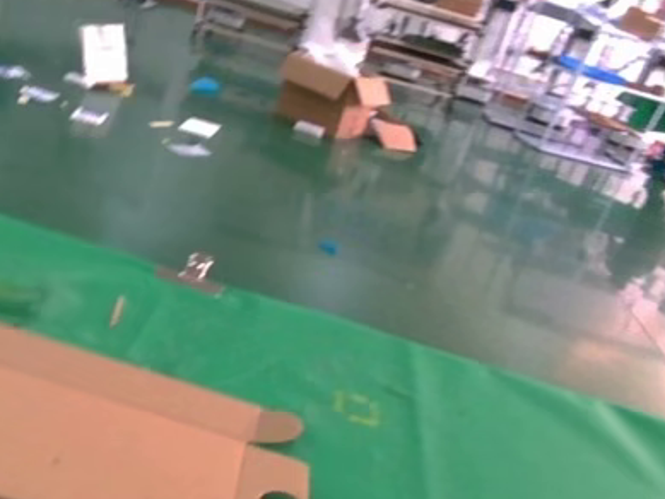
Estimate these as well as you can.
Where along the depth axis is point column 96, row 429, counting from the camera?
0.44 meters
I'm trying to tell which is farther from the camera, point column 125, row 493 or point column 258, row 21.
point column 258, row 21
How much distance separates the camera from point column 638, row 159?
6.35 meters
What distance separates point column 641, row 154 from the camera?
6.32 meters
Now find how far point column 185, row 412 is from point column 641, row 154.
6.55 meters
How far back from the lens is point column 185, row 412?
0.51 meters
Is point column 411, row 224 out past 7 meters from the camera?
no
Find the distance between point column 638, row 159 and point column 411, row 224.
3.74 meters
